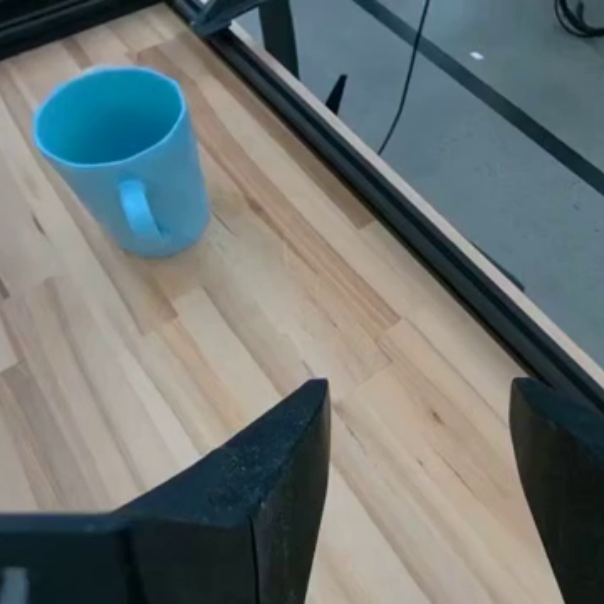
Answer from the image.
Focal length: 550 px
Set the gripper width for the blue mug @ 113,133: how wide is it?
(A) 2.1 inches (B) 3.2 inches
Answer: B
Depth reading at the blue mug @ 113,133?
(A) 14.5 inches (B) 27.8 inches
Answer: A
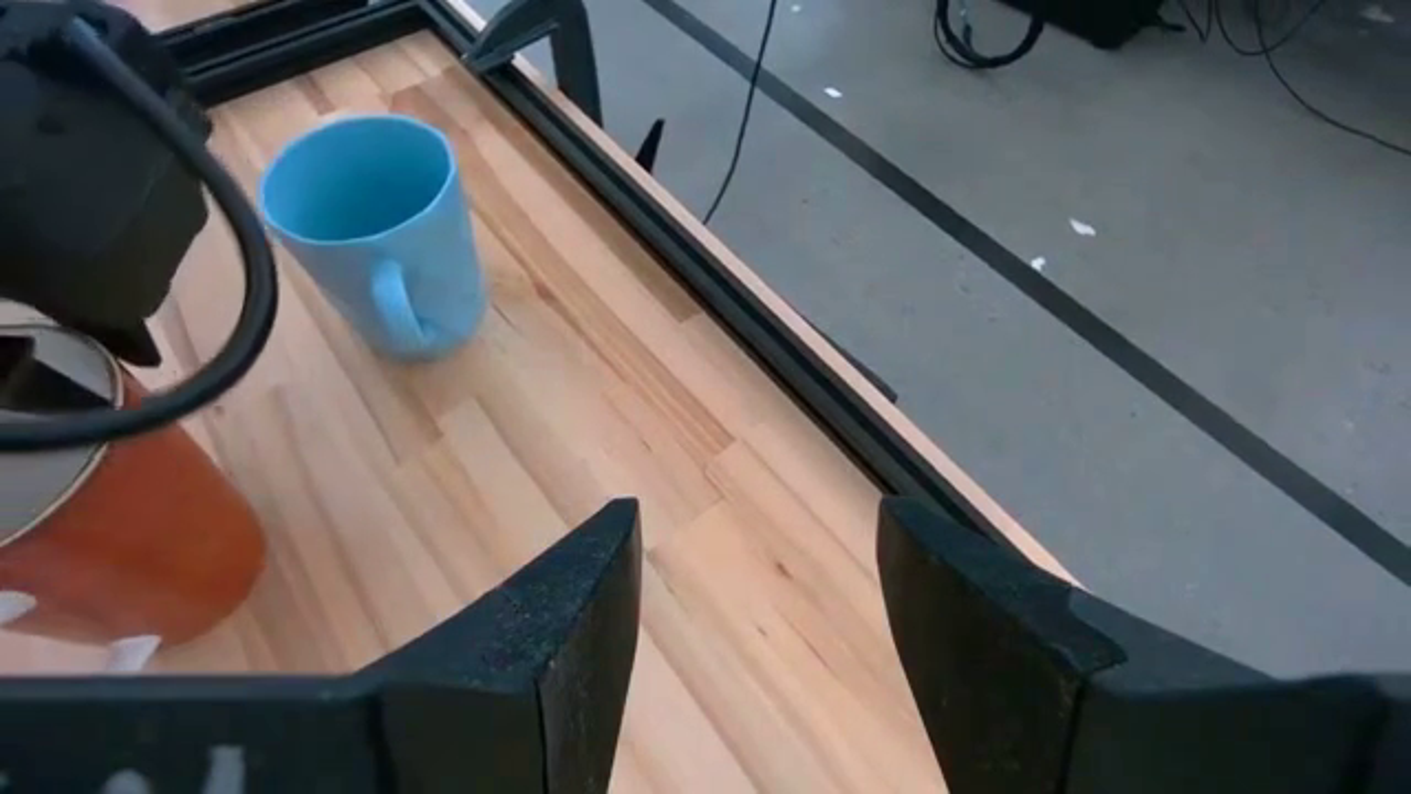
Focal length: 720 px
Depth reading at the blue mug @ 360,186?
(A) 14.5 inches (B) 24.3 inches
Answer: A
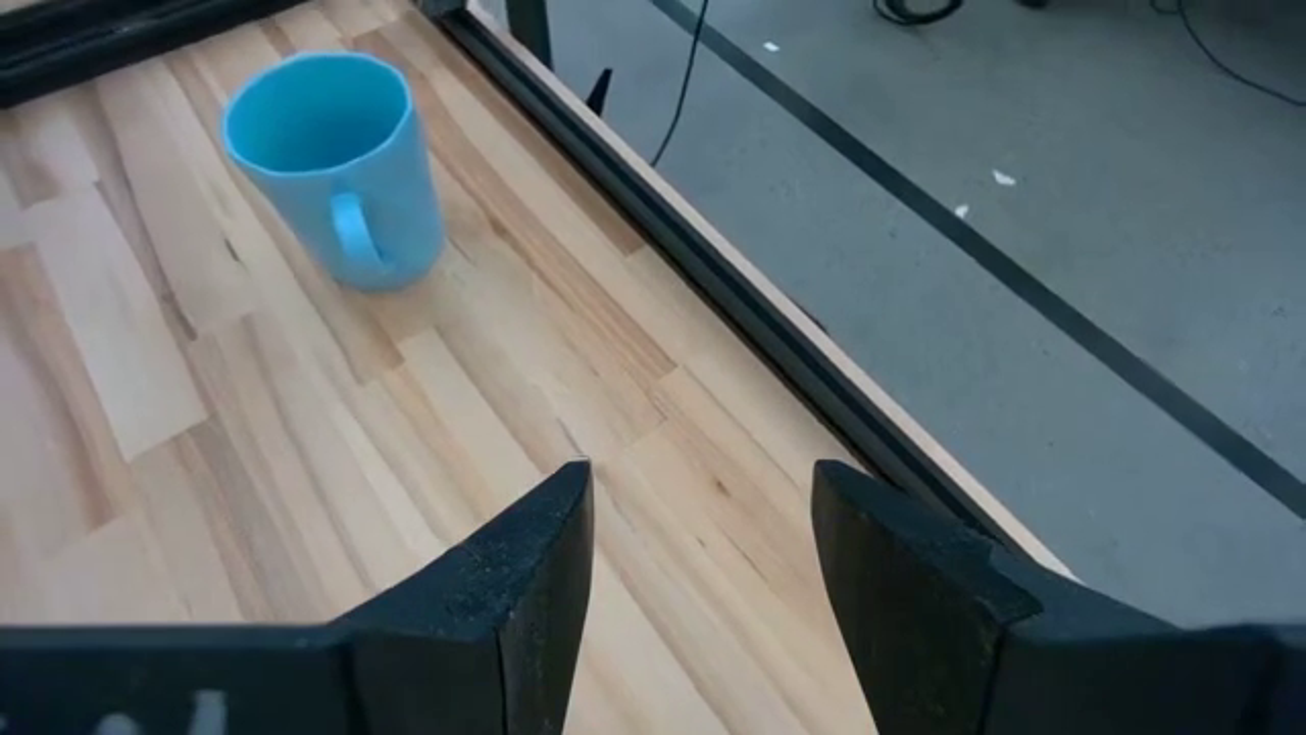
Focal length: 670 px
Depth reading at the blue mug @ 319,121?
(A) 14.0 inches (B) 29.0 inches
Answer: A
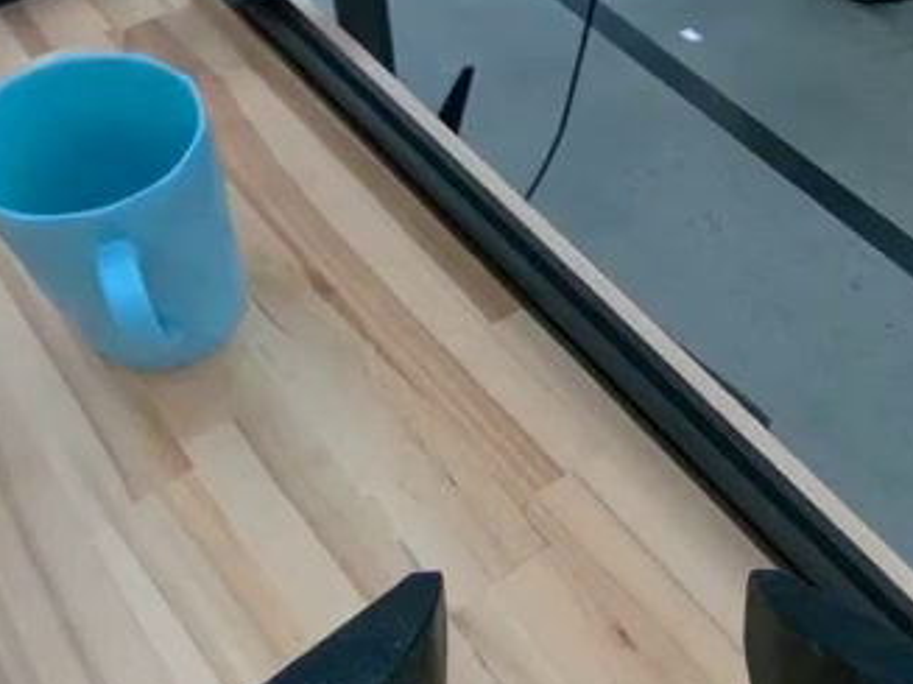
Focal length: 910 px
Depth reading at the blue mug @ 85,163?
(A) 14.5 inches (B) 7.9 inches (C) 26.6 inches
Answer: A
